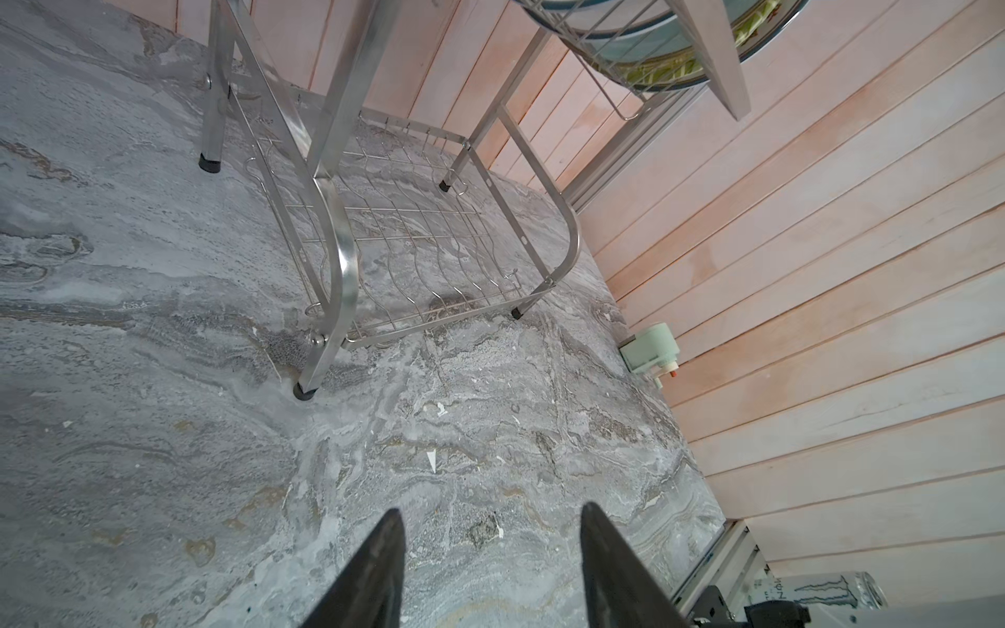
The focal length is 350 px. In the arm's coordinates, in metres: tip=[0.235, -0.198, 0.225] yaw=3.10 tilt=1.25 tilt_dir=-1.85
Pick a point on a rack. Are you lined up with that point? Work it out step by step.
Rack: at (336, 261)
Where the gripper would land if lowered vertically: (293, 601)
Offset right in the image ≈ -0.055 m, ignoring height (the point only appears right of the landing spot because of the viewpoint)
Offset up in the image ≈ 0.135 m
Image right, in the arm's axes = (cos(yaw), sin(yaw)) = (cos(3.10), sin(3.10)) = (-0.999, 0.042)
Image up, in the arm's axes = (-sin(yaw), cos(yaw)) = (-0.042, -0.999)
Move = offset right × image right + offset up × image up = -0.055 × (-0.999, 0.042) + 0.135 × (-0.042, -0.999) = (0.049, -0.137) m
New position = tip + move = (0.235, -0.198) + (0.049, -0.137) = (0.284, -0.335) m
Distance to move = √(0.049² + (-0.137)²) = 0.145 m
Lined up (within 0.02 m)? 0.145 ≥ 0.02, so no
